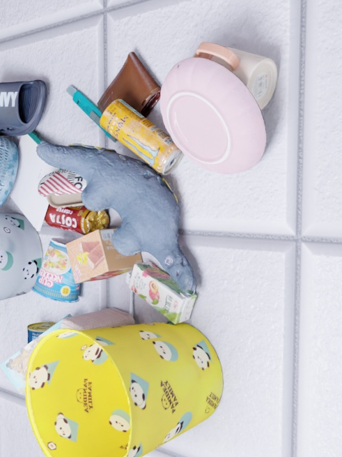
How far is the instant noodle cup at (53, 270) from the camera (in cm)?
126.2
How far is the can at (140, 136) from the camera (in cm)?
107.4
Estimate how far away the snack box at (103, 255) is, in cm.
116.3
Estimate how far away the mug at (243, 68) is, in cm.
93.2
